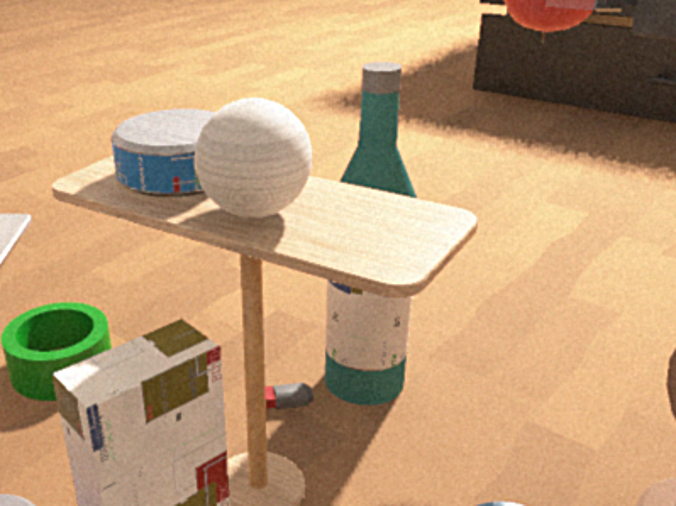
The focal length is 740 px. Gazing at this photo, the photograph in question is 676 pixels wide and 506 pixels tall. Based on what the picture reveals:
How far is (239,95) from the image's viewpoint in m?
1.589

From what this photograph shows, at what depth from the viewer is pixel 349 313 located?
25.59 inches

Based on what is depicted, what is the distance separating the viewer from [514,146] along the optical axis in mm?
1320

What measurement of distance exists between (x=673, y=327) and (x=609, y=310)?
0.063 m

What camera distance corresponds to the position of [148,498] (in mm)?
427

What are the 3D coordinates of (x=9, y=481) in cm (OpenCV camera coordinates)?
(-27.1, 18.9, 58.2)

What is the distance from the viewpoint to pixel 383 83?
0.577 meters

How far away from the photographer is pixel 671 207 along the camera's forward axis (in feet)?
3.625

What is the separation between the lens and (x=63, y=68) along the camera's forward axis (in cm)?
179.9

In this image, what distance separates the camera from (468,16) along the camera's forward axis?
2.351 meters

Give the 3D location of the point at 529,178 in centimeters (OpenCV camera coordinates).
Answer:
(28.7, -11.3, 119.2)
